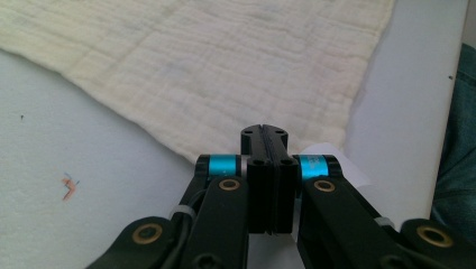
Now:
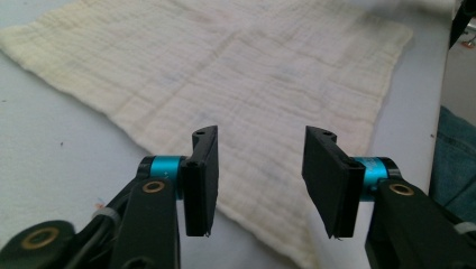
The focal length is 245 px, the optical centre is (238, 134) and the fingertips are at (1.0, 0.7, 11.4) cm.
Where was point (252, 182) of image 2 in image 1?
[227, 133]
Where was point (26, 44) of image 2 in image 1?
out of view
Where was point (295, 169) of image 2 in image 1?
[273, 115]
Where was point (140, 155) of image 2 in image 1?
[103, 114]
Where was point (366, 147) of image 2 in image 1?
[358, 86]
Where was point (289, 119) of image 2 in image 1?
[268, 61]
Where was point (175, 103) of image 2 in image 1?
[139, 55]
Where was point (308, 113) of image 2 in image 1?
[290, 54]
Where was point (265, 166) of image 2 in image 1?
[240, 113]
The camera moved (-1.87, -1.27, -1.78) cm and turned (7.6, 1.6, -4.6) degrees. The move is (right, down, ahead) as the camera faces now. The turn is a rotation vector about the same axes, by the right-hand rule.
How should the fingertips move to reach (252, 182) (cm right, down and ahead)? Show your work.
Same point in image 1: (227, 133)
Lens distortion: small
Without the rotation = (227, 133) rotated by (-7.6, -1.6, 4.6) degrees = (219, 164)
Disparity in x = 219 - 252 = -33 px
Pixels from centre = 219 - 238 = -19 px
Depth = (focal length × move right - pixels from centre × move ahead) / disparity = (245 × (-1.87) - (-19) × (-1.78)) / (-33) = (-458.15 - 33.82) / (-33) = -491.97 / (-33) = 14.9 cm
Right of the camera = (x - centre x) × depth / focal length = (252 - 238) × 14.9 / 245 = 0.9 cm
Down from the camera = (y - centre y) × depth / focal length = (182 - 134) × 14.9 / 245 = 2.9 cm
From the fingertips = (right, down, depth) - fingertips = (0.9, 2.9, 14.9) - (1.0, 0.7, 11.4) = (-0.1, 2.2, 3.5) cm
Between the fingers? no
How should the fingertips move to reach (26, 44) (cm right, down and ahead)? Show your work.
Same point in image 1: out of view, so can't triangulate
Estimated depth ≈ 19.9 cm
Right of the camera ≈ -17.4 cm
Down from the camera ≈ -7.4 cm
From the fingertips = (right, down, depth) - fingertips = (-17.4, -7.4, 19.9) - (1.0, 0.7, 11.4) = (-18.4, -8.1, 8.5) cm
Between the fingers? no
